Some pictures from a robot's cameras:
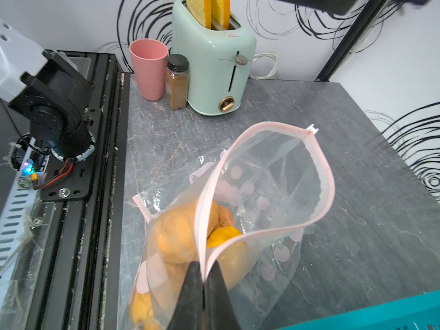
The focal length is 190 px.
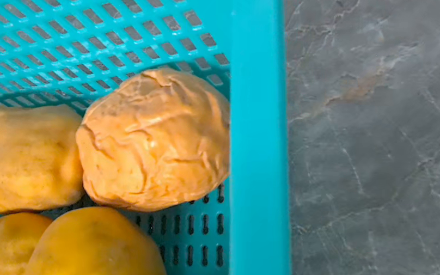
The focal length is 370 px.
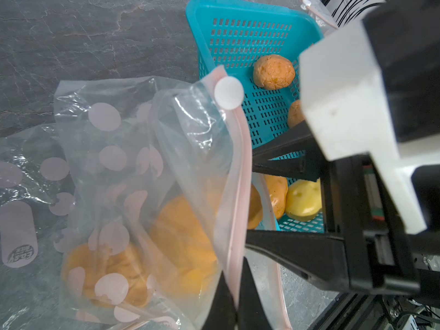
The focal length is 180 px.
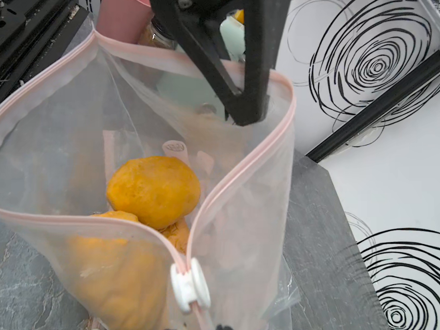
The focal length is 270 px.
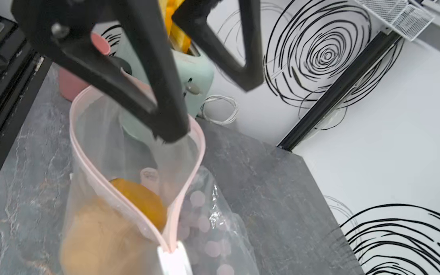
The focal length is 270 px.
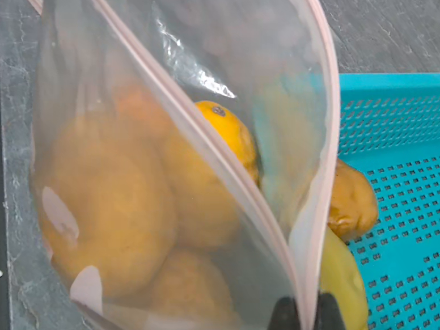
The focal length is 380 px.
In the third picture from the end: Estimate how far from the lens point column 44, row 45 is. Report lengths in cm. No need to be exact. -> 38
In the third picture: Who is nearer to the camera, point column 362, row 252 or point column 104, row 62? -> point column 362, row 252
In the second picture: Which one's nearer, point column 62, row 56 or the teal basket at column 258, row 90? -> teal basket at column 258, row 90
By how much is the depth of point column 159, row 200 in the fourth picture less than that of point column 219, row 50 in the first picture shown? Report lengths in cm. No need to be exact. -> 14
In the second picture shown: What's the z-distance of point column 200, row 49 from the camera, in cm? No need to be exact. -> 17
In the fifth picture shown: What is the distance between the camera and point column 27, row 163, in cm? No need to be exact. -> 33
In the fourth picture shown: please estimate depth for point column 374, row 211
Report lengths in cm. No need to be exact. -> 68
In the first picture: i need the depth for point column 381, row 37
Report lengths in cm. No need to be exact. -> 59
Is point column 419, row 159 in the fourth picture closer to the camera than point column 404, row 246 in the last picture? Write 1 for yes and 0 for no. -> 0
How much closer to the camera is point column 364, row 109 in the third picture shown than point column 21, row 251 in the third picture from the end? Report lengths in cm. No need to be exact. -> 17
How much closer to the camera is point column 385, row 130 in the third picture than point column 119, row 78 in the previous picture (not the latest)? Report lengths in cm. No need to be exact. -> 7
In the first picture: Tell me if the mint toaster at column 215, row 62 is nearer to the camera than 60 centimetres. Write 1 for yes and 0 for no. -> 1
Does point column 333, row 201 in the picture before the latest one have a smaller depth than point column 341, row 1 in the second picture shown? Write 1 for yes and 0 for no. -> 0
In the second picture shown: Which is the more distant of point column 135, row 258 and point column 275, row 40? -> point column 135, row 258
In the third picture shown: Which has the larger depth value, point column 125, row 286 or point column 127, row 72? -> point column 127, row 72
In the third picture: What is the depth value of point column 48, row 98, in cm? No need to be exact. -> 26
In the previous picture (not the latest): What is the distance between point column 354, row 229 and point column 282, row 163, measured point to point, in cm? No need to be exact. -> 21
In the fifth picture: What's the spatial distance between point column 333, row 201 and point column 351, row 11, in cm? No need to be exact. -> 42
